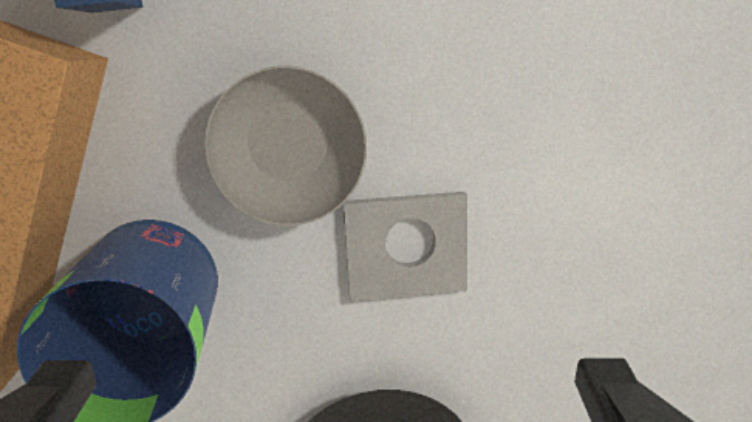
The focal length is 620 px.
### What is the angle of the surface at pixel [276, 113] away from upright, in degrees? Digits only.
90

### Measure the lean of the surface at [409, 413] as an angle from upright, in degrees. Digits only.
69

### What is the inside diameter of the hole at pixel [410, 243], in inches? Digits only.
1.5

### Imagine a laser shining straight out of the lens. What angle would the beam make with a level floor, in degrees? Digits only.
73

